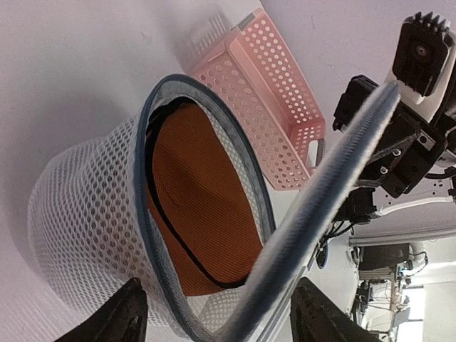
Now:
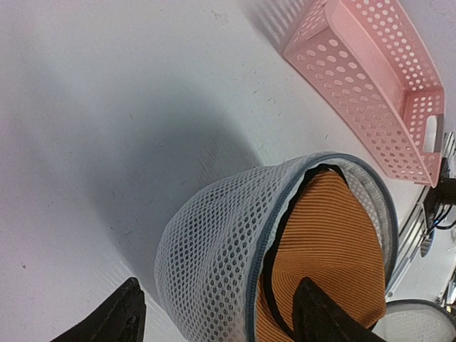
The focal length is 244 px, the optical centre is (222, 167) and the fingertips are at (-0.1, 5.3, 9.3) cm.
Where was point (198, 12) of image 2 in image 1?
[131, 31]
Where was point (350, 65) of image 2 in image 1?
[240, 81]
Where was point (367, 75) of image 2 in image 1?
[253, 90]
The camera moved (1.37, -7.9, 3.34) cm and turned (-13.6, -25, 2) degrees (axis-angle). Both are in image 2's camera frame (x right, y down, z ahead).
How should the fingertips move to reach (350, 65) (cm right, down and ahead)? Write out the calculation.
Same point in image 1: (240, 81)
Lens distortion: too large to triangulate
Depth by eye ≈ 19.3 cm
Right of the camera ≈ 12.1 cm
Down from the camera ≈ -9.6 cm
Offset = (right, down, depth) − fingertips = (12.1, -9.6, 19.3) − (-0.1, 5.3, 9.3) = (12.2, -14.9, 10.0) cm
Is that point where the fingertips would close? no
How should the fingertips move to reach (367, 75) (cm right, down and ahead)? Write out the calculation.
Same point in image 1: (253, 90)
Lens distortion: too large to triangulate
Depth by eye ≈ 19.0 cm
Right of the camera ≈ 13.6 cm
Down from the camera ≈ -8.6 cm
Offset = (right, down, depth) − fingertips = (13.6, -8.6, 19.0) − (-0.1, 5.3, 9.3) = (13.7, -13.9, 9.7) cm
Is that point where the fingertips would close? no
